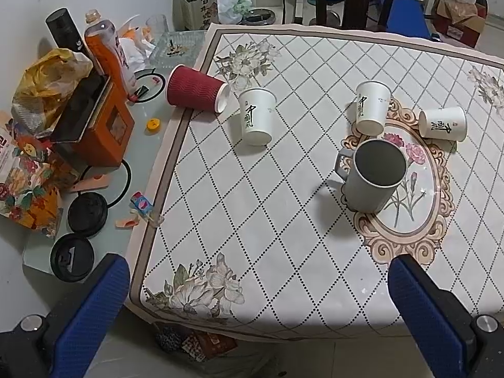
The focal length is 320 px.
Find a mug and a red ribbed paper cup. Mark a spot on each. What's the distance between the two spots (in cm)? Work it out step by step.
Mug: at (376, 173), depth: about 43.6 cm
Red ribbed paper cup: at (192, 89), depth: about 58.0 cm
Difference in the image plane: about 33.2 cm
Depth difference = 58.0 - 43.6 = 14.4 cm
Total distance = sqrt(difference in the image plane^2 + depth difference^2) = sqrt(33.2^2 + 14.4^2) = 36.2 cm
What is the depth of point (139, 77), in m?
0.715
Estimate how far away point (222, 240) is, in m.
0.482
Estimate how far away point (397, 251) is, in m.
0.449
